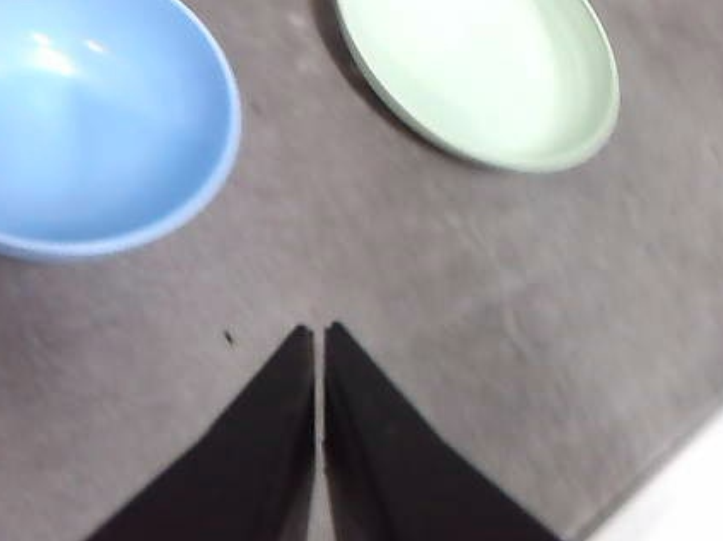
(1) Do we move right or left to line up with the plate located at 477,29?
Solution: Right
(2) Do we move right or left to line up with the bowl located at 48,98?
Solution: Left
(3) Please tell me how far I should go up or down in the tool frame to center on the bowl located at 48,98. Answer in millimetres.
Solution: 22 mm down
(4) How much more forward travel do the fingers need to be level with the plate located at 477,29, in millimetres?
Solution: About 392 mm
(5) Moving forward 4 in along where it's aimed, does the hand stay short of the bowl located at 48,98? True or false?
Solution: True
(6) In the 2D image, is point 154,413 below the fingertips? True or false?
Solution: True
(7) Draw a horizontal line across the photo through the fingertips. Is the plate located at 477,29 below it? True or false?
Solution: False
